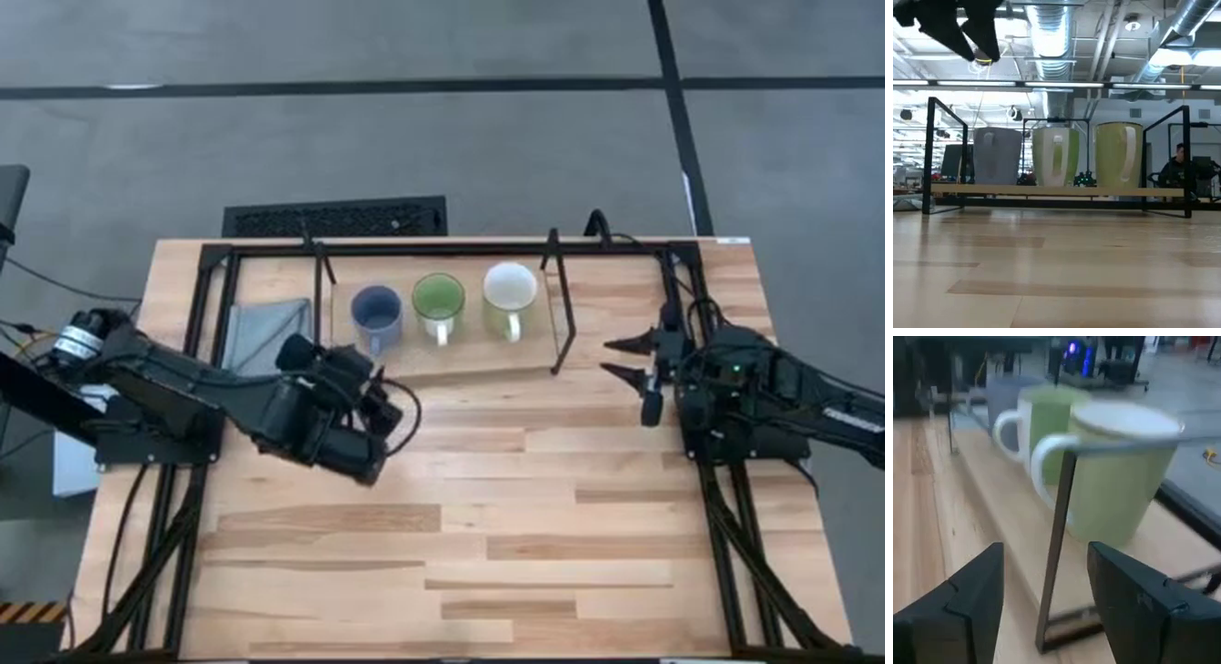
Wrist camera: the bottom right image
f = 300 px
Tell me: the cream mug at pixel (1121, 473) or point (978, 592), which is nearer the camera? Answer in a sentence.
Checking the cream mug at pixel (1121, 473) against point (978, 592), the one with less depth is point (978, 592).
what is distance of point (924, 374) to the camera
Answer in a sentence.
In this image, the depth of point (924, 374) is roughly 627 mm.
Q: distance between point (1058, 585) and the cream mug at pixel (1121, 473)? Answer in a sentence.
Taking depth into account, point (1058, 585) and the cream mug at pixel (1121, 473) are 110 mm apart.
